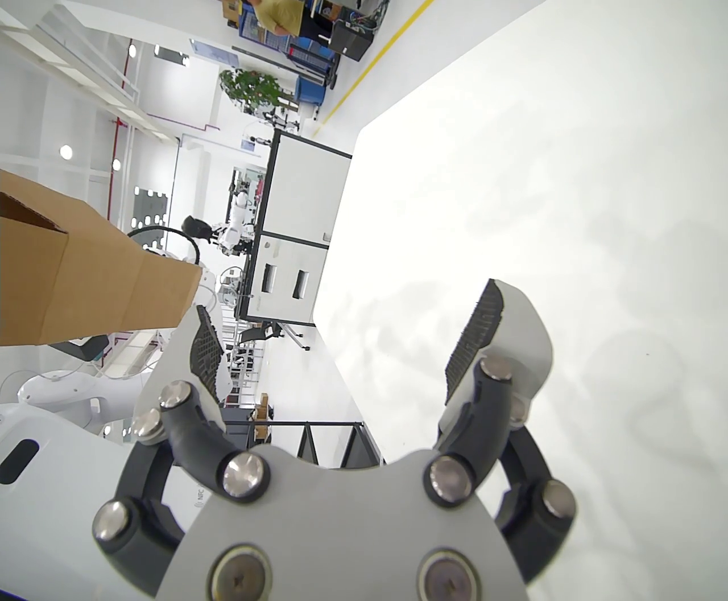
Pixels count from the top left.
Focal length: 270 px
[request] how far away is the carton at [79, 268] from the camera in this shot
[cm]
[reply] 19.2
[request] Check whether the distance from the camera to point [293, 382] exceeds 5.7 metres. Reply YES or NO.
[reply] NO
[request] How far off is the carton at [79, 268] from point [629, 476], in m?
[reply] 0.390
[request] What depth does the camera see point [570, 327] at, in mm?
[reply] 195
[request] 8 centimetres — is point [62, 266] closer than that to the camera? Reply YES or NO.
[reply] NO
